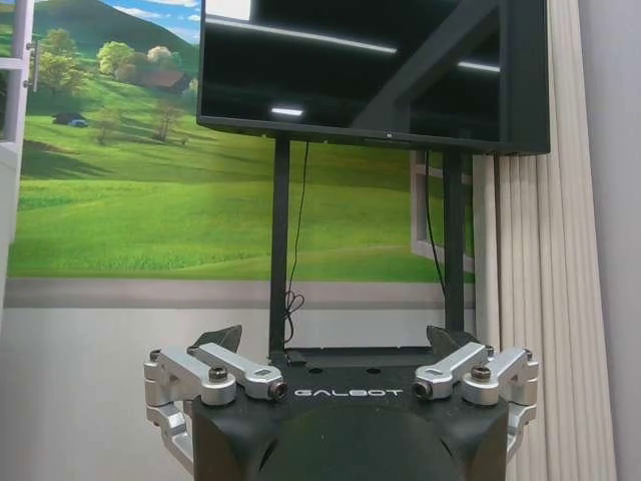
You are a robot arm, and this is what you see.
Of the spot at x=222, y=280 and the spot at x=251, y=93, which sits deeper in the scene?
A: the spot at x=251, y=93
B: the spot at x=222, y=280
B
